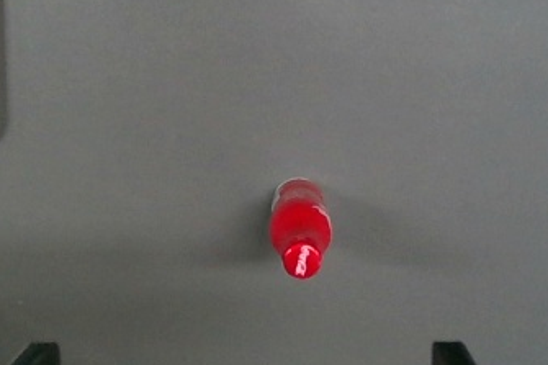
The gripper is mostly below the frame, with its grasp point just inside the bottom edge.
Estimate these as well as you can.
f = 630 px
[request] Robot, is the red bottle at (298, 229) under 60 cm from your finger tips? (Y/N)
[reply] Y
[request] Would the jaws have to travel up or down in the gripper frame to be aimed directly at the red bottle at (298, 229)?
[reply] down
